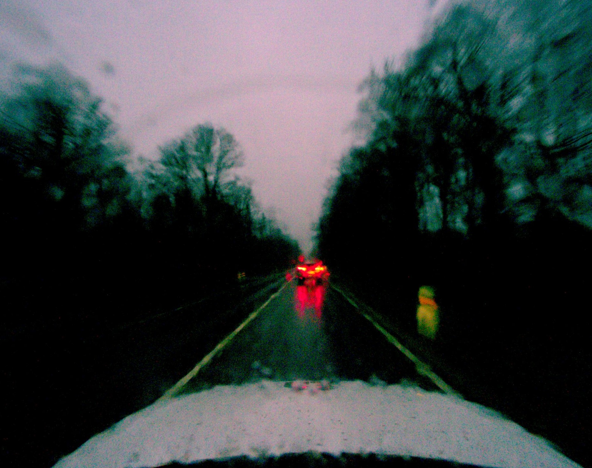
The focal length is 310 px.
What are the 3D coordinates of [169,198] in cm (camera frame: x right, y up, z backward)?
(-1277, 343, -3242)

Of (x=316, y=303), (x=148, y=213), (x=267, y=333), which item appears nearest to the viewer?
(x=267, y=333)

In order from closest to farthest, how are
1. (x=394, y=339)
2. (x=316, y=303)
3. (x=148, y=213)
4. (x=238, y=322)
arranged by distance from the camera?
(x=394, y=339) → (x=238, y=322) → (x=316, y=303) → (x=148, y=213)

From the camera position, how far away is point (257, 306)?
10.3 meters

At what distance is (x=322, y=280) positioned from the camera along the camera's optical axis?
73.1 ft

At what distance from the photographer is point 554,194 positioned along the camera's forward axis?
421 inches

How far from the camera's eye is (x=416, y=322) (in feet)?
24.8

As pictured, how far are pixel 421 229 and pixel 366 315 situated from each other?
1967 cm

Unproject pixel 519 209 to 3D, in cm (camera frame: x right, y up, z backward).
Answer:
(1046, 108, -1455)

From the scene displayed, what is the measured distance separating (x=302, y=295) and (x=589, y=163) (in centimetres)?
1647

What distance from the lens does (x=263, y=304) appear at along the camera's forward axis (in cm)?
1138

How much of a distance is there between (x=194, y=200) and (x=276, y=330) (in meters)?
28.9

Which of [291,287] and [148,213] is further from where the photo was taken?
[148,213]

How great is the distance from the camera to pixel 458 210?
26.0 m

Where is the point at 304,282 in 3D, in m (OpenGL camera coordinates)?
(0.56, -3.50, -22.27)

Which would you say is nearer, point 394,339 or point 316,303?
point 394,339

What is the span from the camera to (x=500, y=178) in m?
13.7

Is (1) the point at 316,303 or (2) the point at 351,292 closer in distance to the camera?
(2) the point at 351,292

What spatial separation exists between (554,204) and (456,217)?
598 inches

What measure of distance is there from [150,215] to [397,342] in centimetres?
2649

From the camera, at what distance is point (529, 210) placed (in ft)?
50.3

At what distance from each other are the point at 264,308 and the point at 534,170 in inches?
414

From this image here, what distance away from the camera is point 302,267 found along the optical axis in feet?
73.5
